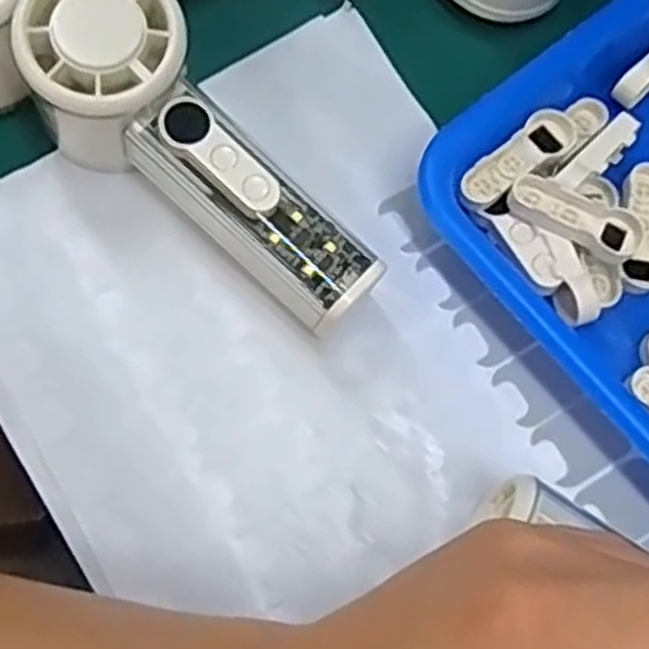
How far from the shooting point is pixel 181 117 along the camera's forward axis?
296 mm

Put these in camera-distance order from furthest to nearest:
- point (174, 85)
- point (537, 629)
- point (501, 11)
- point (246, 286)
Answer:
point (501, 11) → point (246, 286) → point (174, 85) → point (537, 629)

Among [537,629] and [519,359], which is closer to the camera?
[537,629]

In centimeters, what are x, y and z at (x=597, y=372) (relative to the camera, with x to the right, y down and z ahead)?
(9.9, 1.8, 32.2)

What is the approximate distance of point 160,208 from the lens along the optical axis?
337mm

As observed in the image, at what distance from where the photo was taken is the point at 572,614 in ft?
0.558

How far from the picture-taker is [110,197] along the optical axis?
337 millimetres

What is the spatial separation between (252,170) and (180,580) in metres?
0.145

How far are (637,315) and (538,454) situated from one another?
2.62 inches

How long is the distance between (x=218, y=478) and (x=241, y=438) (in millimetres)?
17

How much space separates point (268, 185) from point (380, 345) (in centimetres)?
7.6

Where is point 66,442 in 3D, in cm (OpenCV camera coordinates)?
(-9.4, 4.3, 31.1)

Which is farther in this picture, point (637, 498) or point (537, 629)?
point (637, 498)

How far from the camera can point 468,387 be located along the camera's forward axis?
0.326 m

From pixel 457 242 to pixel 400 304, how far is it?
32 millimetres

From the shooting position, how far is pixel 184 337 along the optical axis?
32.3 centimetres

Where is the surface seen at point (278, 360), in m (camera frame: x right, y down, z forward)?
(-0.018, 0.014, 0.323)

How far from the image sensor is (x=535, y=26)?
37.0cm

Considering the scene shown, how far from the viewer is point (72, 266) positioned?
328 millimetres

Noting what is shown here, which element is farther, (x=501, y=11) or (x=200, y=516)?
(x=501, y=11)

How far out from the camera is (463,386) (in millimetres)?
326

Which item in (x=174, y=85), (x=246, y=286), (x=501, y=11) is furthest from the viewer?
(x=501, y=11)

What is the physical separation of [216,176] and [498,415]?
0.443ft
